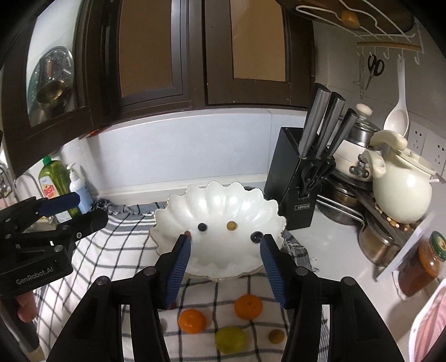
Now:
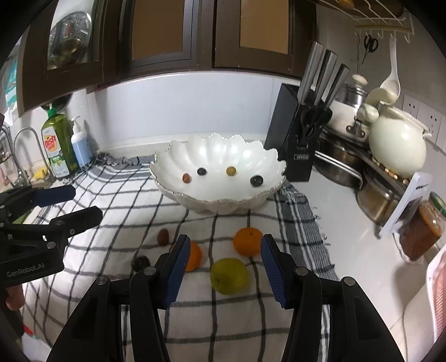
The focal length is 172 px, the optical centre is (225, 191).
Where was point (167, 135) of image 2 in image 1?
[165, 182]
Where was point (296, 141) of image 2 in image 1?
[297, 192]
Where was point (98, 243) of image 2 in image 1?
hidden
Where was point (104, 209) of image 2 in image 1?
[111, 268]
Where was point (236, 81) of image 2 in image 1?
[232, 122]
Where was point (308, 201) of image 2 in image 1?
[308, 253]
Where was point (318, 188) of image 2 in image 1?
[319, 230]
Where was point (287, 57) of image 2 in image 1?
[285, 85]
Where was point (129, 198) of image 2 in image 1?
[134, 257]
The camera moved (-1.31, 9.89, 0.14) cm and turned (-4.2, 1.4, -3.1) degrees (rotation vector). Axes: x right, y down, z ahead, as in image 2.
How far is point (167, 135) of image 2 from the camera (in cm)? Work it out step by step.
Same point in image 1: (165, 182)
Lens distortion: too large to triangulate
Depth ~ 49.0 cm
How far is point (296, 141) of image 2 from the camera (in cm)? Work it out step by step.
Same point in image 1: (297, 192)
Lens distortion: too large to triangulate
Depth ~ 35.5 cm
